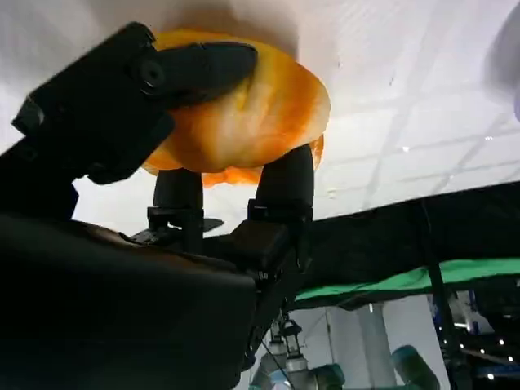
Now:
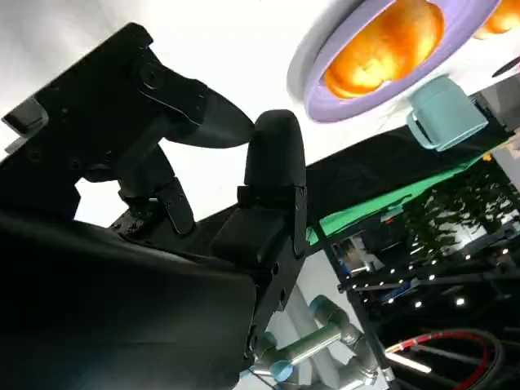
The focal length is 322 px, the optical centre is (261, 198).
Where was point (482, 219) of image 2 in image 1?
out of view
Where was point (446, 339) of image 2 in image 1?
out of view
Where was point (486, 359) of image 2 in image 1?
out of view
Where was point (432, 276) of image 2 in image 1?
out of view
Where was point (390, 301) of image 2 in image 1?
[490, 377]
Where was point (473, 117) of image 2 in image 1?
out of view
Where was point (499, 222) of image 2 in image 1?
out of view
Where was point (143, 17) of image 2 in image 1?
out of view
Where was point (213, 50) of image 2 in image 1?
out of view
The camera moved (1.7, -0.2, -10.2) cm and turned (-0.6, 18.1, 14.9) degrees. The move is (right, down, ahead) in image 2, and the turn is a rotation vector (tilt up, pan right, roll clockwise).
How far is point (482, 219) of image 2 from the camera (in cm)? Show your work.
Same point in image 1: out of view, so can't triangulate
Depth by eye: about 381.7 cm
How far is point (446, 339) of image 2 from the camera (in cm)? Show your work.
Same point in image 1: out of view, so can't triangulate
Depth by eye: about 421.3 cm
